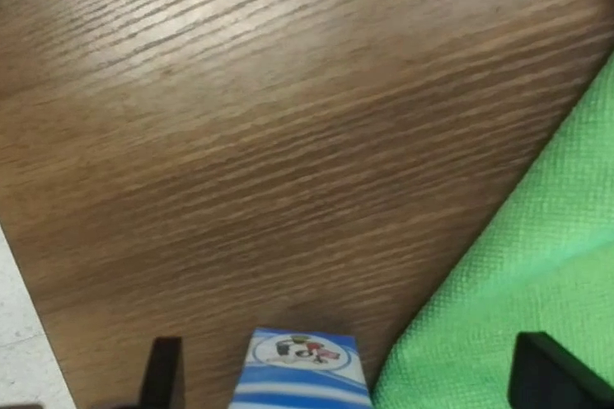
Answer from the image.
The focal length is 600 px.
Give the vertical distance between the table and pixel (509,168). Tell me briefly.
It's 0.0 cm up.

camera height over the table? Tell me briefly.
It's 21.8 cm up.

